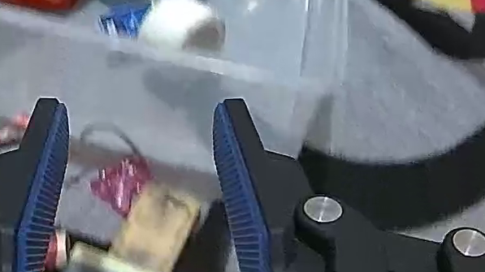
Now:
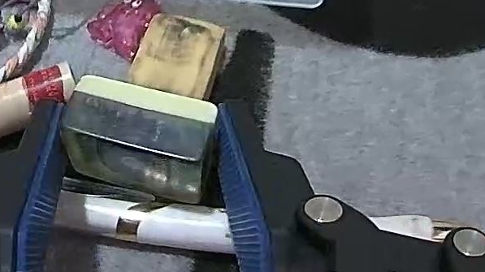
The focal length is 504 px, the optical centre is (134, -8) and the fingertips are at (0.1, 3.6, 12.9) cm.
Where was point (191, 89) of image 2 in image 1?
[166, 255]
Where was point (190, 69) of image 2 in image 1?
[167, 239]
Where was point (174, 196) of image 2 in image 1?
out of view
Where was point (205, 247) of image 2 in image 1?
out of view
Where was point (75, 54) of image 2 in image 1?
[77, 203]
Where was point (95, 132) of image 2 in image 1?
out of view
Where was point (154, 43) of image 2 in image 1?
[143, 210]
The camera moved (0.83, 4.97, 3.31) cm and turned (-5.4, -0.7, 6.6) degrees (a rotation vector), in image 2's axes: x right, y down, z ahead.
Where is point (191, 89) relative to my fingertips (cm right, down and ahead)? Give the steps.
Same point in image 1: (166, 255)
Lens distortion: too large to triangulate
Estimated depth ≈ 13.8 cm
Right of the camera = (x − centre x) × depth / focal length = (191 − 134) × 13.8 / 504 = 1.6 cm
Down from the camera = (y − centre y) × depth / focal length = (89 − (-8)) × 13.8 / 504 = 2.7 cm
Offset = (right, down, depth) − fingertips = (1.6, 2.7, 13.8) − (0.1, 3.6, 12.9) = (1.5, -0.9, 0.9) cm
Between the fingers? maybe
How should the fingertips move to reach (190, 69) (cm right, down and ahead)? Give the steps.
Same point in image 1: (167, 239)
Lens distortion: too large to triangulate
Estimated depth ≈ 14.4 cm
Right of the camera = (x − centre x) × depth / focal length = (190 − 134) × 14.4 / 504 = 1.6 cm
Down from the camera = (y − centre y) × depth / focal length = (69 − (-8)) × 14.4 / 504 = 2.2 cm
Offset = (right, down, depth) − fingertips = (1.6, 2.2, 14.4) − (0.1, 3.6, 12.9) = (1.5, -1.4, 1.5) cm
Between the fingers? no
